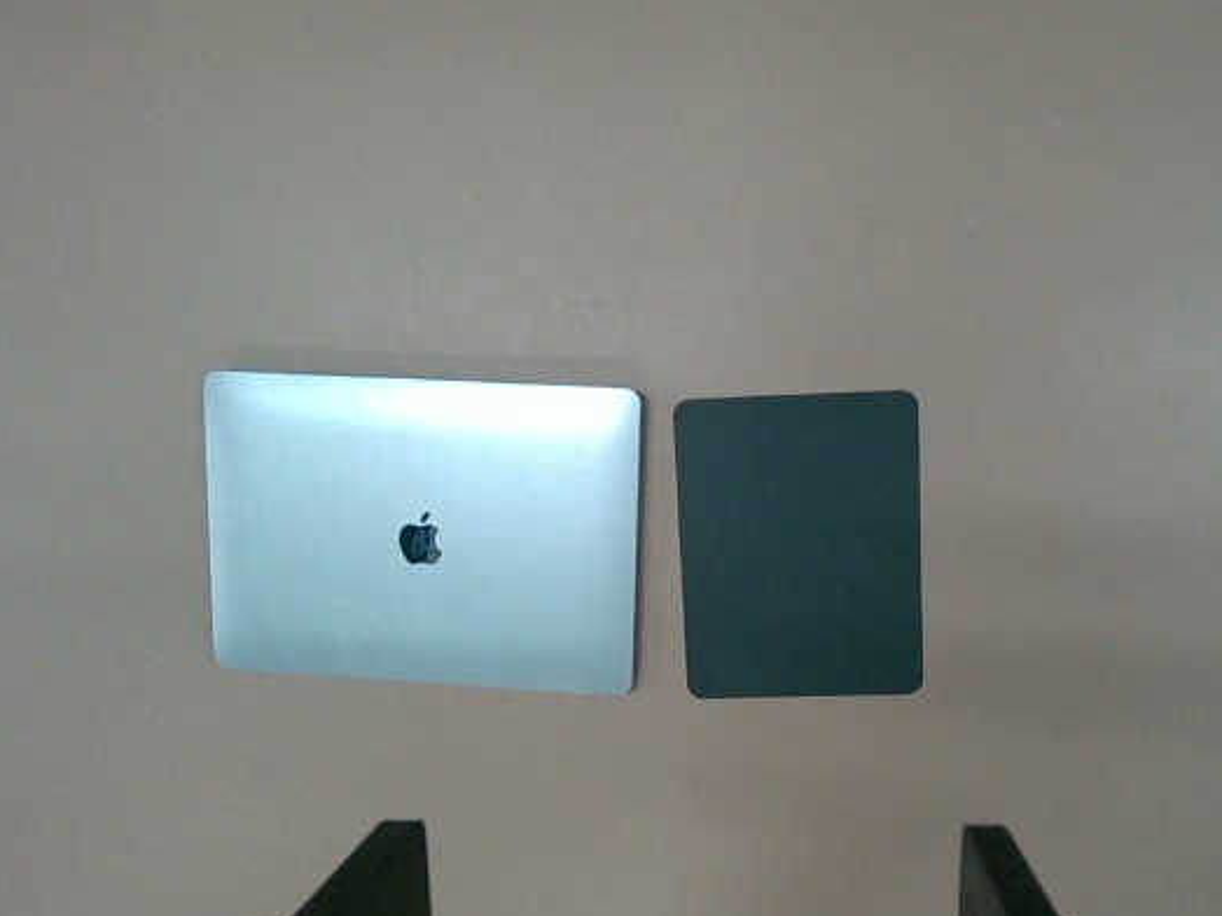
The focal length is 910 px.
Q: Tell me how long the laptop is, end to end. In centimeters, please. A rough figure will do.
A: 31 cm.
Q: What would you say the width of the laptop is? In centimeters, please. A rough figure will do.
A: Close to 21 cm.
